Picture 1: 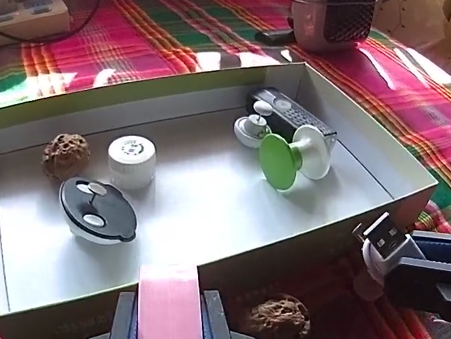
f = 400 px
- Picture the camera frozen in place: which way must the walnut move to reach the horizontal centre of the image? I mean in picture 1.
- Right.
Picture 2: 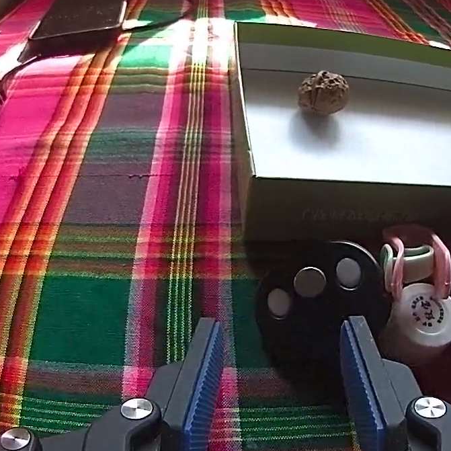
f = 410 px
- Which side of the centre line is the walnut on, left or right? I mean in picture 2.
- Right.
